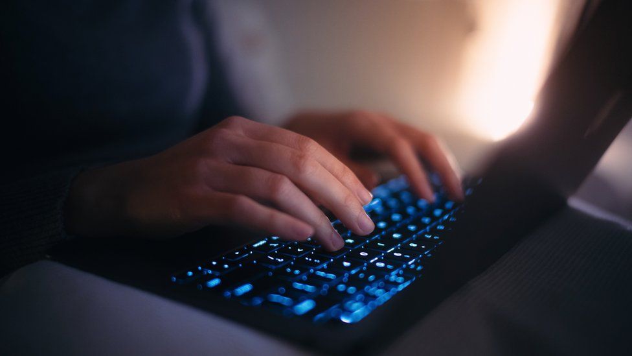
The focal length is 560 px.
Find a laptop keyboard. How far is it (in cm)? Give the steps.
Location: (336, 270)
Edges: (175, 285), (471, 192)
Apparent size = √((471 - 175)² + (285 - 192)²) = 310 px
True size ≈ 20.0 cm
Depth = focal length × true size / apparent size = 560 × 20.0 / 310 = 36.1 cm
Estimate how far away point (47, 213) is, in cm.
42.7
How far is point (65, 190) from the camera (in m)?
0.439
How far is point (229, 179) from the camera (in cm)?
41.2
